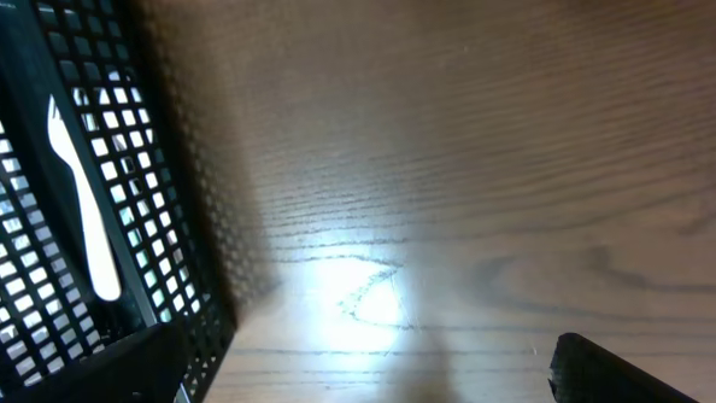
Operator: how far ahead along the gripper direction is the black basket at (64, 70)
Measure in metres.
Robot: About 0.115m.
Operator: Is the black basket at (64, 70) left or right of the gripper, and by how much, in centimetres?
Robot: Left 13.8cm.
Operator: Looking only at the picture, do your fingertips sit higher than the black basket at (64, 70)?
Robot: No.
